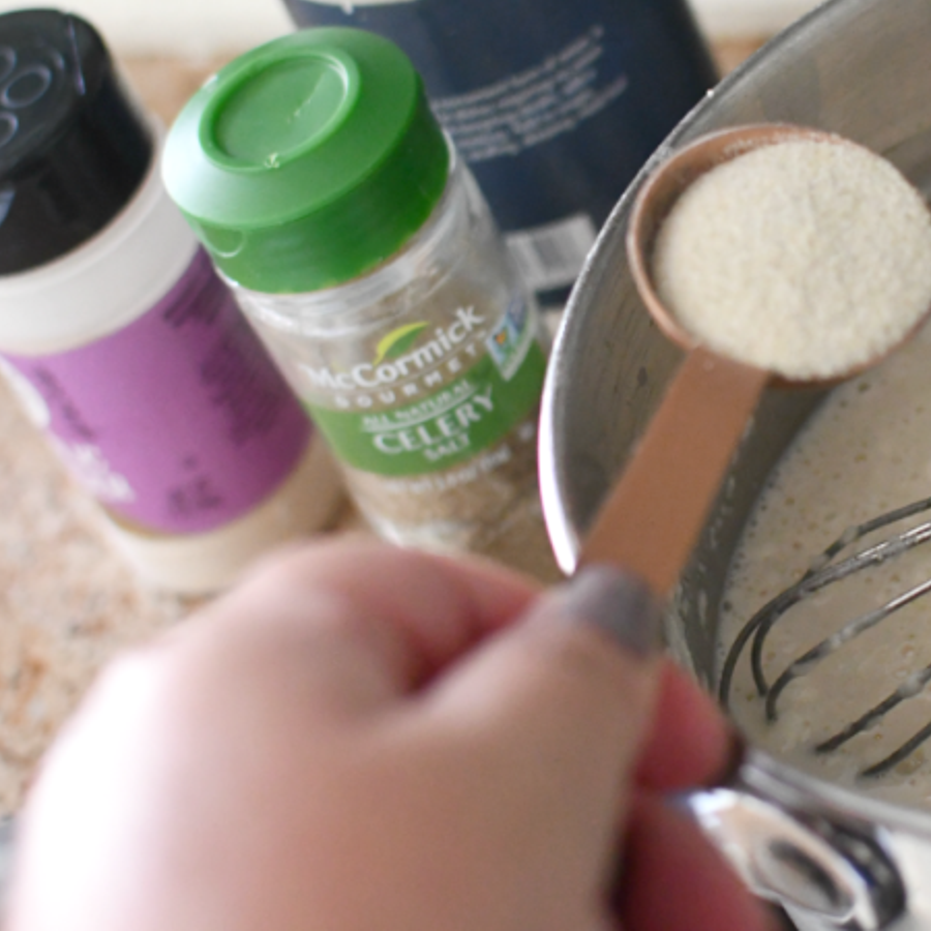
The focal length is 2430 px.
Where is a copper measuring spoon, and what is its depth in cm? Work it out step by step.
Pixel: (696, 392)
Edge pixels: (652, 586), (741, 129)
Apparent size = sqrt((741 - 652)^2 + (586 - 129)^2) = 466 px
Actual size ≈ 6.2 cm
Distance = focal length * actual size / apparent size = 2430 * 6.2 / 466 = 32.3 cm
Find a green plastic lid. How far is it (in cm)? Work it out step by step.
Pixel: (307, 160)
Edge pixels: (191, 226), (425, 92)
Apparent size = sqrt((425 - 191)^2 + (226 - 92)^2) = 270 px
Actual size ≈ 4.2 cm
Distance = focal length * actual size / apparent size = 2430 * 4.2 / 270 = 37.8 cm
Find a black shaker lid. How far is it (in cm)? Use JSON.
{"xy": [9, 143], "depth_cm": 40.5}
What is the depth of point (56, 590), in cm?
50.1
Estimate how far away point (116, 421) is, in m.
0.444
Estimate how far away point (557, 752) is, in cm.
27.8
